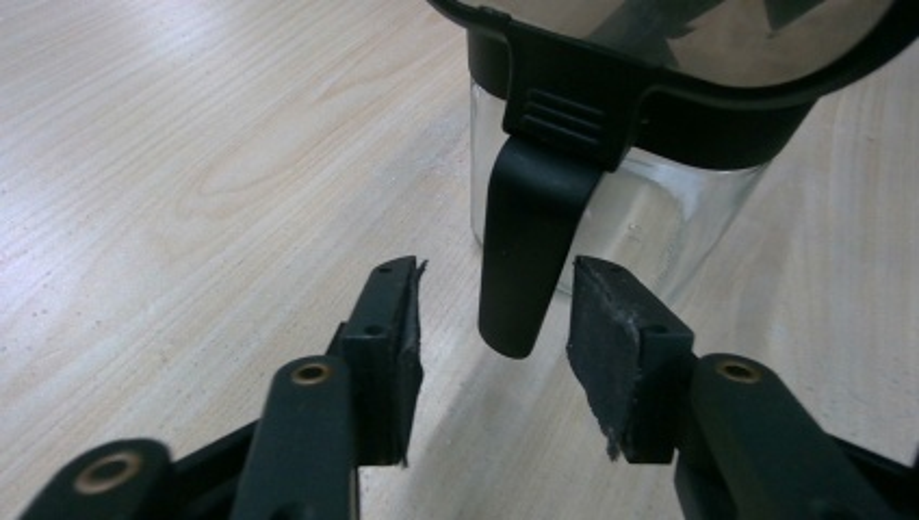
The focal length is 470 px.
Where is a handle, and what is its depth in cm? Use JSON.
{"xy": [545, 180], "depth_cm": 8.8}
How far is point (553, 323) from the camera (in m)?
0.151
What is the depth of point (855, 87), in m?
0.229
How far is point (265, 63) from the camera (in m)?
0.241
